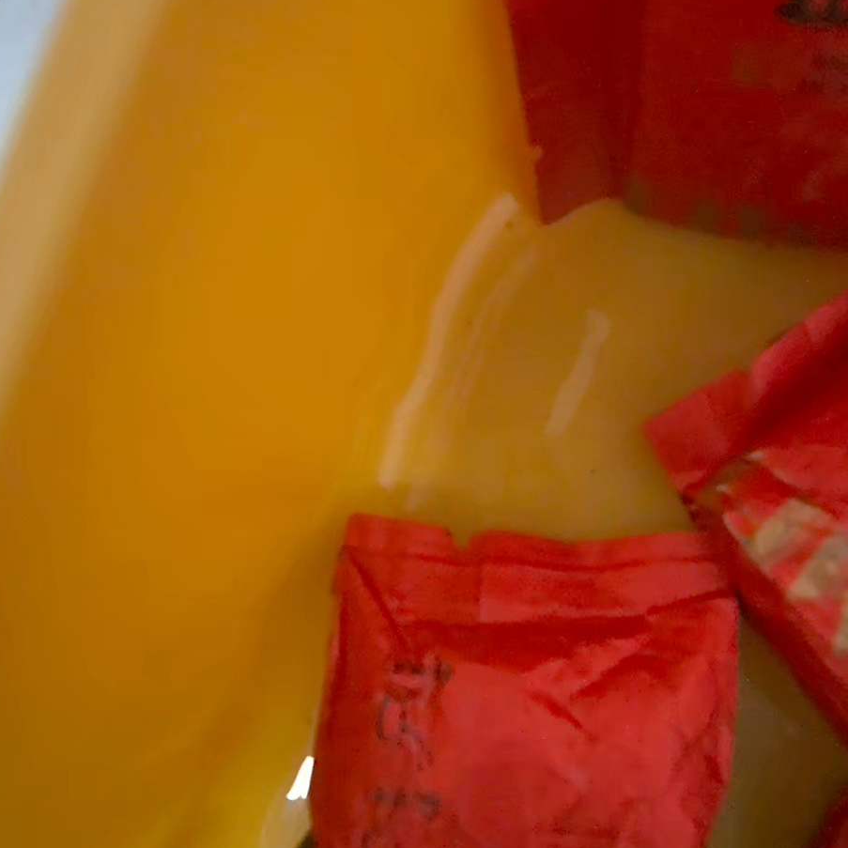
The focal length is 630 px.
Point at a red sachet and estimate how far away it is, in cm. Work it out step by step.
Pixel: (524, 747)
Edges: (313, 783), (719, 806)
Span in the image = sqrt((719 - 313)^2 + (806 - 783)^2) = 407 px
Actual span ≈ 4.2 cm
Depth = focal length * actual span / span in the image = 630 * 4.2 / 407 = 6.5 cm
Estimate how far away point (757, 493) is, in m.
0.076
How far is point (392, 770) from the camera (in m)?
0.064
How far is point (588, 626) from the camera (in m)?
0.071
